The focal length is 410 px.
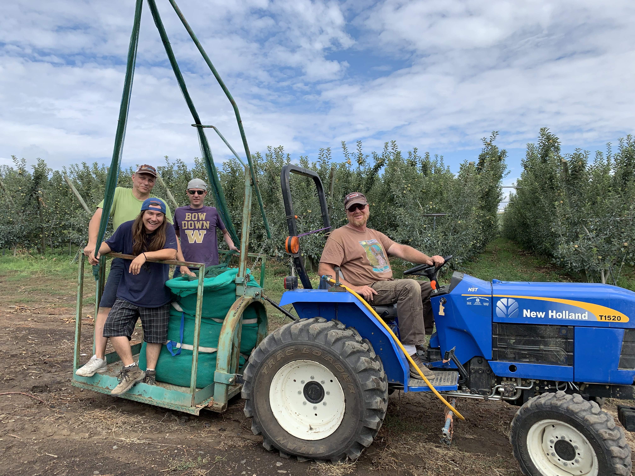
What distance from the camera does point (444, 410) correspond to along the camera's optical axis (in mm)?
3594

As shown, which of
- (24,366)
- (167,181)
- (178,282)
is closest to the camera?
(178,282)

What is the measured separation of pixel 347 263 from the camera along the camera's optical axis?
3250 mm

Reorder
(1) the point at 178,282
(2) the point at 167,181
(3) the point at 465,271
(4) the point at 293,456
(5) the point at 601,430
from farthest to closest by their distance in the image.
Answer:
(2) the point at 167,181 > (3) the point at 465,271 > (1) the point at 178,282 > (4) the point at 293,456 > (5) the point at 601,430

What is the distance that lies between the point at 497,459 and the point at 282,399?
1484 mm

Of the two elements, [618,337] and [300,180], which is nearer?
[618,337]

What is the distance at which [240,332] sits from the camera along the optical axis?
11.1 feet

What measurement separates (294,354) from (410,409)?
1450mm

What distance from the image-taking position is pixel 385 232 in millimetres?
10539

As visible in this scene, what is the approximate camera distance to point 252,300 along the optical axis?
340 centimetres

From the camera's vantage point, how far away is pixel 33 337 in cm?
534

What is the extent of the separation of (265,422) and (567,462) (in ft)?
6.02

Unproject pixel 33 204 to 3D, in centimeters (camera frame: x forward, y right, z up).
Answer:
(1470, -1007, 120)

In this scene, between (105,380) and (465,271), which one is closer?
(105,380)

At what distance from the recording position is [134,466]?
2570 mm

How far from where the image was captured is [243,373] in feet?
9.67

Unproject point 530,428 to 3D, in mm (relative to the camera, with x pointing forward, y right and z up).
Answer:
(2432, 1247, -1118)

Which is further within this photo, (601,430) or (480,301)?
(480,301)

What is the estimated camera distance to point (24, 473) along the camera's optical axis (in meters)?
2.47

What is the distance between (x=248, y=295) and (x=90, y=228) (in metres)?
1.44

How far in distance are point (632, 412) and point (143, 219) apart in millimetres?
3536

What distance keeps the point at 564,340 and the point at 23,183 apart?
17.7m

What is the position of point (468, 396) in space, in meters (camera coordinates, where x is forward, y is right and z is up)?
(2.77, 1.01, -1.06)
